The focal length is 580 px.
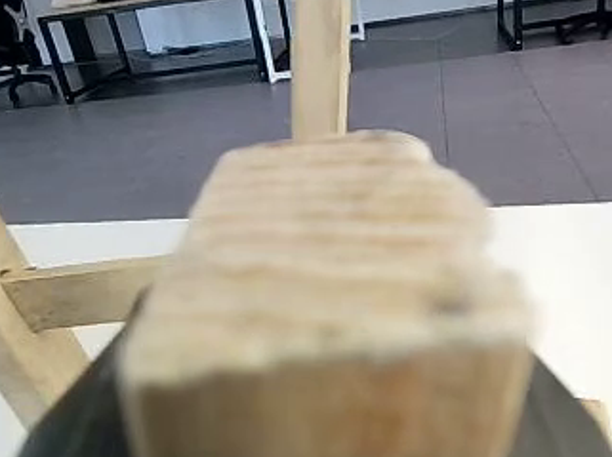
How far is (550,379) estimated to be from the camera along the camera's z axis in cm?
7.1

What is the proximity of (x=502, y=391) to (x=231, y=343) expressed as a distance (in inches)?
0.98

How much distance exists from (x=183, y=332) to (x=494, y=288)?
29mm

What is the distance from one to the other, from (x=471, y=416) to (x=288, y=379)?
1.7 cm

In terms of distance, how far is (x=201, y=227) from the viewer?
67mm

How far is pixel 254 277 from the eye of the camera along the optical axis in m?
0.058

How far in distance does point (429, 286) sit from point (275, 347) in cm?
1.5

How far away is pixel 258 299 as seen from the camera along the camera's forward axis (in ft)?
0.183

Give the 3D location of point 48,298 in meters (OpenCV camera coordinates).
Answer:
(-0.088, 0.023, 0.206)

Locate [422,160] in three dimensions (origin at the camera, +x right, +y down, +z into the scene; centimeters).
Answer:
(1.6, -0.9, 7.6)

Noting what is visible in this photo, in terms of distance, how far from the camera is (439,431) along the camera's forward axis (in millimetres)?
53

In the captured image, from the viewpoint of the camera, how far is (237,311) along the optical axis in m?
0.055

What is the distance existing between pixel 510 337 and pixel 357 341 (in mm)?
14

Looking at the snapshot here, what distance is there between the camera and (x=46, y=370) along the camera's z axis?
217 millimetres

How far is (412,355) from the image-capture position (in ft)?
0.165

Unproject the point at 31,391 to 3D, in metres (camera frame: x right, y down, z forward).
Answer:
(-0.096, 0.057, 0.214)

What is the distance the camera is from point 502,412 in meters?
0.054

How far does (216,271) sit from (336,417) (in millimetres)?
19
